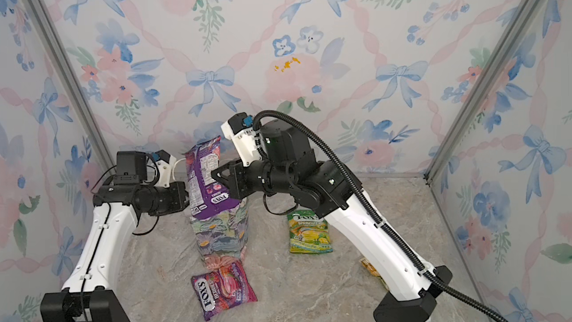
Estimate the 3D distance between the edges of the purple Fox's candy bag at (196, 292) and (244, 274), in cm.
14.2
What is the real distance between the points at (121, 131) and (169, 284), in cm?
54.7
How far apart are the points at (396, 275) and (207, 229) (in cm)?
47.4
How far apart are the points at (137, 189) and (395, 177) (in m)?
0.978
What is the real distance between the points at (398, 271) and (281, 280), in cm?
50.9
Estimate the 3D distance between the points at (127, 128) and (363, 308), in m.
0.932
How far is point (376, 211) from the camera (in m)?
0.503
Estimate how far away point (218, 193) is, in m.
0.687
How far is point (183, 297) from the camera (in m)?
0.932
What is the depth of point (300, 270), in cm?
98.8
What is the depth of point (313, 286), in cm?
95.6
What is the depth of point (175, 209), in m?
0.748
